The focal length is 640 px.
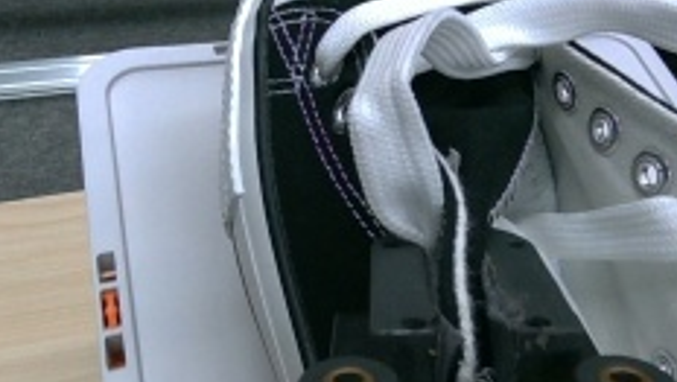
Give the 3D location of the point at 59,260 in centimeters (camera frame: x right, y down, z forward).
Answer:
(-15.6, 4.0, 37.1)

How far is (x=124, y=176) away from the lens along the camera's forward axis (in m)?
0.218

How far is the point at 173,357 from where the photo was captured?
18.6 centimetres

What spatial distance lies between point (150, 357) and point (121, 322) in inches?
0.56

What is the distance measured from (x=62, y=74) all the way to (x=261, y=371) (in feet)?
3.877

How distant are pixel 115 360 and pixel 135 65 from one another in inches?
4.52

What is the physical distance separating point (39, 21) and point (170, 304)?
127.4cm

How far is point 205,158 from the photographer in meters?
0.228

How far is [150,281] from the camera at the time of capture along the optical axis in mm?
198

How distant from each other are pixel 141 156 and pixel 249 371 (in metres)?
0.085

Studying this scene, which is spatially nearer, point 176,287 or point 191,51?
point 176,287

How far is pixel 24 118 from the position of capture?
119.4 cm

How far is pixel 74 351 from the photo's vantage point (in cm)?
34.2

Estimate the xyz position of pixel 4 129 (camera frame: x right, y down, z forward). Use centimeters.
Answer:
(-58.2, -10.5, 117.5)

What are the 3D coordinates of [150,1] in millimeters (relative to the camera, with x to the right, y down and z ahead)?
(-386, -391, 1381)

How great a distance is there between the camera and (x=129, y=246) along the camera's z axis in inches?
8.01

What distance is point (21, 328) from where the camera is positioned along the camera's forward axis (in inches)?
13.65

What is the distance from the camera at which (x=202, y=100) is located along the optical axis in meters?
0.243

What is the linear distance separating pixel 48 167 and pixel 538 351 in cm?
119.3
